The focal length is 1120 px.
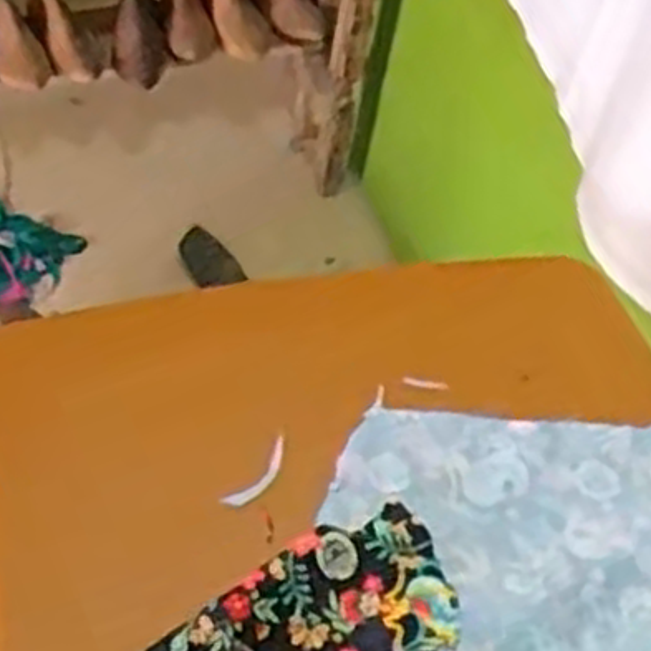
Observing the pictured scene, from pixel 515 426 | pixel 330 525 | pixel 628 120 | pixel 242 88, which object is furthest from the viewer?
pixel 242 88

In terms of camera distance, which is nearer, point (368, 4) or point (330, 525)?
point (330, 525)

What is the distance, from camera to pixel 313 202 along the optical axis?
1.83 meters

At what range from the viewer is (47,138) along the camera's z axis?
73.76 inches

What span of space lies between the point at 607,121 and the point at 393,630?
562 mm

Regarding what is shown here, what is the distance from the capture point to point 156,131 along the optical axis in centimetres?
187.7

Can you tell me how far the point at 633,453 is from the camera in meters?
0.75

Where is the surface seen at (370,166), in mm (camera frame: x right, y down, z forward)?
(67, -247, 1748)

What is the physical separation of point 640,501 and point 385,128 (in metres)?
1.06

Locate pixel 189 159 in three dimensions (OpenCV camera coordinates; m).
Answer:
(-0.232, -0.283, 1.887)

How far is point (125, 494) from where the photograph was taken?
79.7 cm

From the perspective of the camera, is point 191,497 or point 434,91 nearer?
point 191,497

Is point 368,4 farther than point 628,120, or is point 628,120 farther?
point 368,4

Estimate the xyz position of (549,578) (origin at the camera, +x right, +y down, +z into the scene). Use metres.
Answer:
(0.128, 0.147, 0.677)

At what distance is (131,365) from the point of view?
2.512ft

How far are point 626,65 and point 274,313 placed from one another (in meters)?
0.45

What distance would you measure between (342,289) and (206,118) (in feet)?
3.80

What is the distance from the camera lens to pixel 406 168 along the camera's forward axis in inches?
67.81

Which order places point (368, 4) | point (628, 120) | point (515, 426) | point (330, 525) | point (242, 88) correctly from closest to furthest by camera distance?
point (330, 525)
point (515, 426)
point (628, 120)
point (368, 4)
point (242, 88)

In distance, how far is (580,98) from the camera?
1.09 metres

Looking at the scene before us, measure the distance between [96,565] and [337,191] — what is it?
107.5 cm

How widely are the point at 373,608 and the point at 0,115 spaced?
142.7 centimetres

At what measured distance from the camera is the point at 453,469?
28.66 inches
